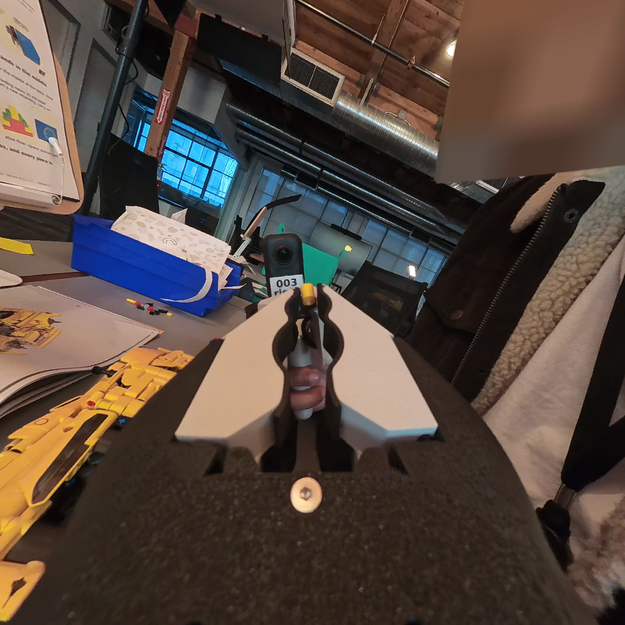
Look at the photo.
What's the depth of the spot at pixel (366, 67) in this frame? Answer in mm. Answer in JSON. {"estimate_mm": 3446}
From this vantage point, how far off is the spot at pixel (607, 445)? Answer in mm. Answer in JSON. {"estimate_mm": 172}
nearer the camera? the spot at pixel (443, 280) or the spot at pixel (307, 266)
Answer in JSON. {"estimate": "spot at pixel (443, 280)"}
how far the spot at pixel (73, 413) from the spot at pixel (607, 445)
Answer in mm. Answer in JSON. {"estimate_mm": 355}
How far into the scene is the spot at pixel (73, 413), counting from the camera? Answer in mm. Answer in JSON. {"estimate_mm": 177}
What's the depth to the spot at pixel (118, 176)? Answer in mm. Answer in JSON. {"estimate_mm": 1181}
